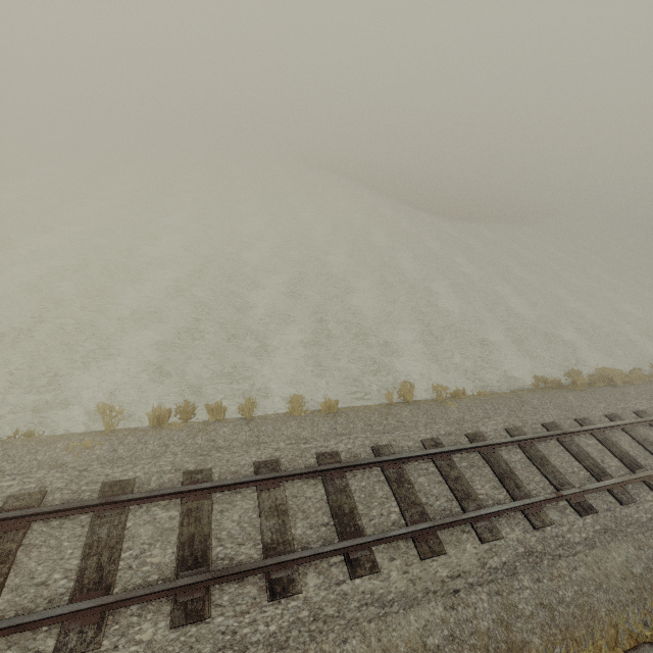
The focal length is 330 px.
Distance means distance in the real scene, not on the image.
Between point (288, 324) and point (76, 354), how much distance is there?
7.25 m

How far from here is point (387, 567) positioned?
232 inches

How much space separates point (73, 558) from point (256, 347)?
25.0ft

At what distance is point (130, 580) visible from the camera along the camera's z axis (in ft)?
16.8

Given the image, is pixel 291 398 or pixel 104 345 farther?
pixel 104 345

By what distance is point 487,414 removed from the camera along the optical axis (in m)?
10.0

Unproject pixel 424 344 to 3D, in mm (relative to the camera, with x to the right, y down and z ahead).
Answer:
(4295, 779, 14242)

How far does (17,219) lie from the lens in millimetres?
18250

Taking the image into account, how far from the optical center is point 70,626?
4535 mm

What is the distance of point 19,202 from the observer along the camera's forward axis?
66.5 ft

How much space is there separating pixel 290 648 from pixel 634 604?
671 cm

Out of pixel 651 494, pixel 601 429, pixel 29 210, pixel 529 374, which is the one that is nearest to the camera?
pixel 651 494

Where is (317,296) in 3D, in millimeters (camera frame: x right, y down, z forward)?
(-434, -1505, 16328)

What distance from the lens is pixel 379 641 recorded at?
515cm

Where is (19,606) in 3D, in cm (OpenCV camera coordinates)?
(-438, 400, 466)

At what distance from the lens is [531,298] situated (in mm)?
21125

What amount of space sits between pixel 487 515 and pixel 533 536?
0.99 metres

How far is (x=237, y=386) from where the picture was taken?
33.7ft

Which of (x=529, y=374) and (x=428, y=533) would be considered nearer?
(x=428, y=533)

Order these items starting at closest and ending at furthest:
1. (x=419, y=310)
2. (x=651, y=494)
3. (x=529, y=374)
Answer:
(x=651, y=494)
(x=529, y=374)
(x=419, y=310)

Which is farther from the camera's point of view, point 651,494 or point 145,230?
point 145,230
